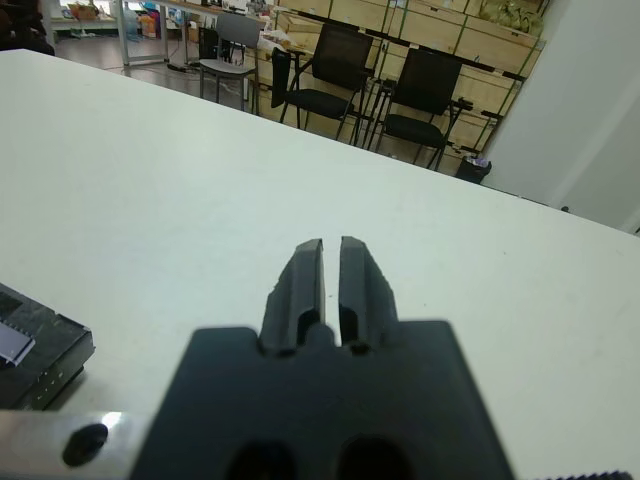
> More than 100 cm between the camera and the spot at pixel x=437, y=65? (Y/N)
Y
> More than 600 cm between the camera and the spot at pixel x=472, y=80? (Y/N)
N
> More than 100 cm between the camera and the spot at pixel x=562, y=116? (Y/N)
Y
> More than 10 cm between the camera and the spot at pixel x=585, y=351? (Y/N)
Y
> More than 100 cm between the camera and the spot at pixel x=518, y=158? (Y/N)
Y
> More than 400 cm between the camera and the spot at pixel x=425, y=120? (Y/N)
N
